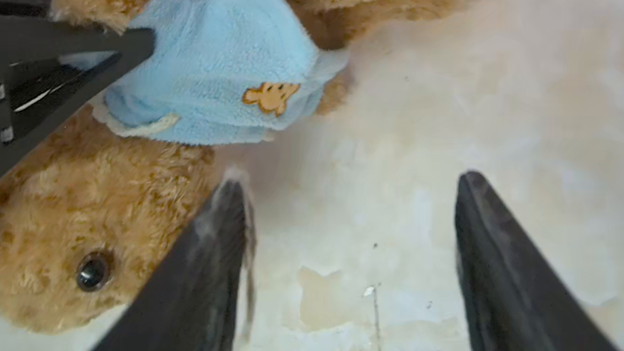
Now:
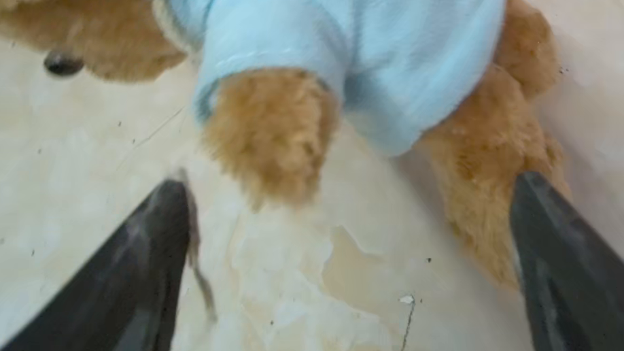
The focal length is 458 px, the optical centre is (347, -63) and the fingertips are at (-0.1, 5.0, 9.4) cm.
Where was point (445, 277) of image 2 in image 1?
[391, 251]
